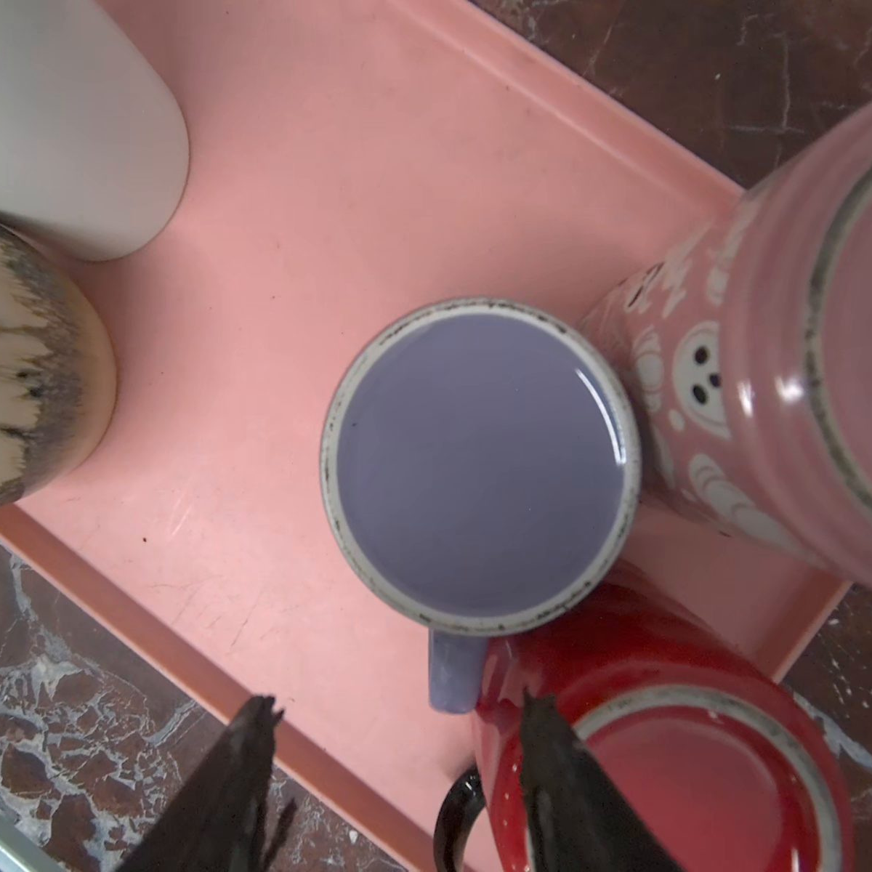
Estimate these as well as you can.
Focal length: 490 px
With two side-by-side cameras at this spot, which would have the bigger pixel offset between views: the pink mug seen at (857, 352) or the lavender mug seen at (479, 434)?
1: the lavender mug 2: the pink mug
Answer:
2
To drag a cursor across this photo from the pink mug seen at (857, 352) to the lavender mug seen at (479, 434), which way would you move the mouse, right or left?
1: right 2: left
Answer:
2
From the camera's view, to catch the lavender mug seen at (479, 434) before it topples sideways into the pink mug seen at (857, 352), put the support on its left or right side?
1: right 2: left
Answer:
1
